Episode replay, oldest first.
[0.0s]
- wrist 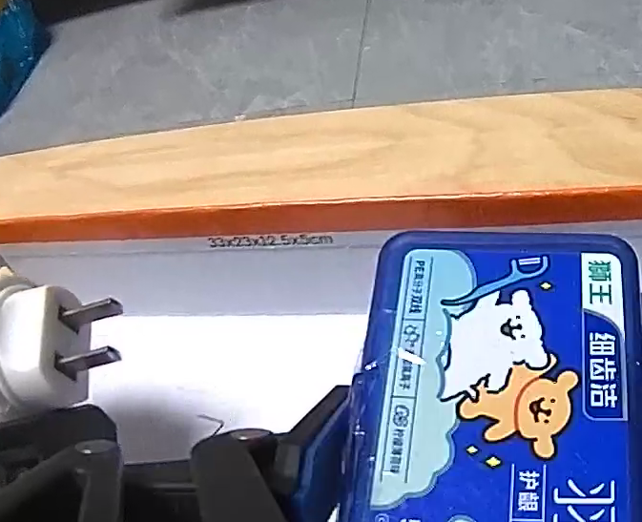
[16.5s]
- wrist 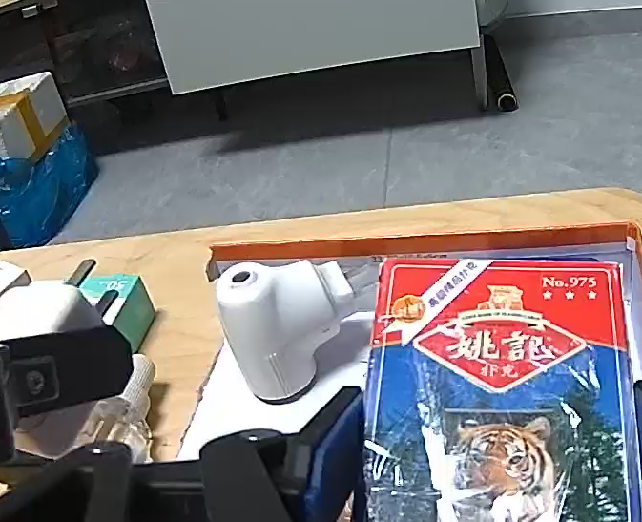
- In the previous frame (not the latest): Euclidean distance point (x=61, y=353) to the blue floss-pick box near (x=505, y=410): 0.099 metres
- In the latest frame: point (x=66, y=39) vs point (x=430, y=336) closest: point (x=430, y=336)
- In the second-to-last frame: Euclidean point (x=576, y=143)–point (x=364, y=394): 0.175 metres
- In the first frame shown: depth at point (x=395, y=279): 0.131 metres
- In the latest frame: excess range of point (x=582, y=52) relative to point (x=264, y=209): 0.260 metres
